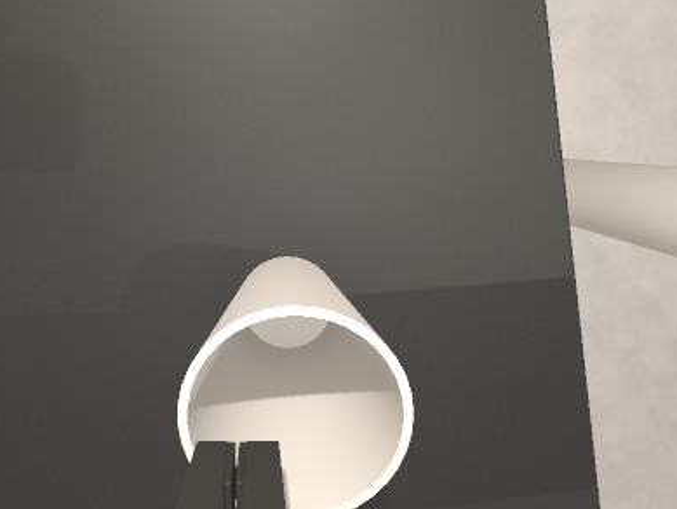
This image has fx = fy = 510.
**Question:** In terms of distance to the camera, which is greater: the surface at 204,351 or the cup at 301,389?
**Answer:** The more distant is the cup at 301,389.

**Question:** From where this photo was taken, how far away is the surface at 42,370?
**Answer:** 26.3 centimeters from the camera.

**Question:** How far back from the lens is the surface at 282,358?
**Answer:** Roughly 26.2 centimeters from the viewpoint.

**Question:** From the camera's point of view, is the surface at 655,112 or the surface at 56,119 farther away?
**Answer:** The surface at 655,112.

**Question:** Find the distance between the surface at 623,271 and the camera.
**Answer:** The camera is 113.1 centimeters from the surface at 623,271.

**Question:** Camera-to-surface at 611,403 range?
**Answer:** I'd estimate 119.7 centimeters.

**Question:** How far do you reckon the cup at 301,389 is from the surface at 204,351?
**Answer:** My estimate is 9.2 centimeters.

